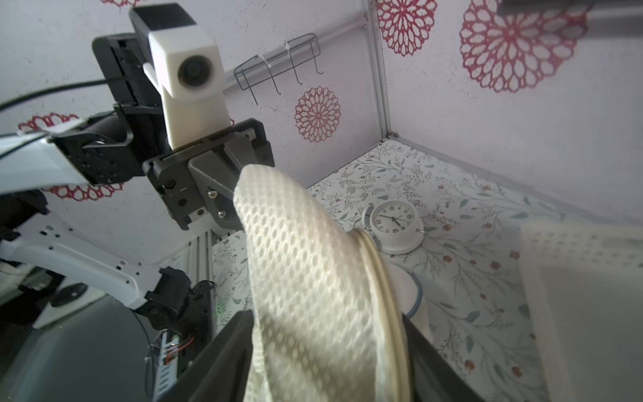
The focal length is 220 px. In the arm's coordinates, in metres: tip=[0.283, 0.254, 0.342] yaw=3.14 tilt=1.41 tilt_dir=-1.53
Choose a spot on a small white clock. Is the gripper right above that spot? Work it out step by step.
Small white clock: pixel (394, 223)
Where the gripper would land: (320, 324)
Offset right in the picture ≈ 0.088 m
Offset up in the picture ≈ 0.317 m
Picture right, in the arm's axes = (cos(yaw), sin(yaw)) = (cos(3.14), sin(3.14)) = (-1.000, 0.002)
Picture up, in the arm's axes = (-sin(yaw), cos(yaw)) = (-0.002, -1.000)
Move = offset right × picture right + offset up × picture up = 0.088 × (-1.000, 0.002) + 0.317 × (-0.002, -1.000) = (-0.089, -0.317) m
Target = tip + move = (0.283, 0.254) + (-0.089, -0.317) = (0.194, -0.063) m
Distance to move = √((-0.089)² + (-0.317)²) = 0.329 m
Lined up (within 0.02 m)? 0.329 ≥ 0.02, so no
